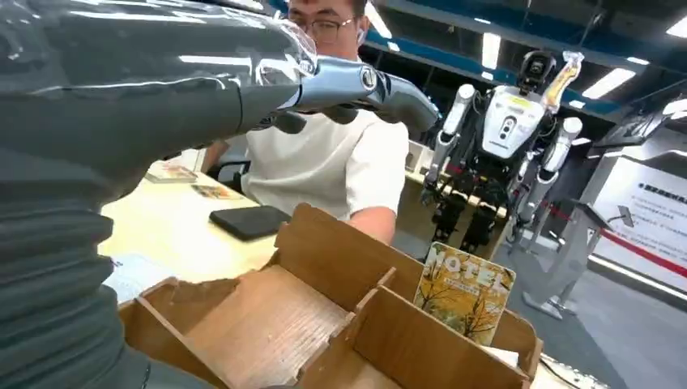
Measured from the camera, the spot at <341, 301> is 27.4 centimeters away.
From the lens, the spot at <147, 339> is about 18.3 centimeters away.
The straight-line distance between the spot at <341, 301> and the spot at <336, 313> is 1.0 centimeters.
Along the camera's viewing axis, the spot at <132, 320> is 18.9 centimeters out.
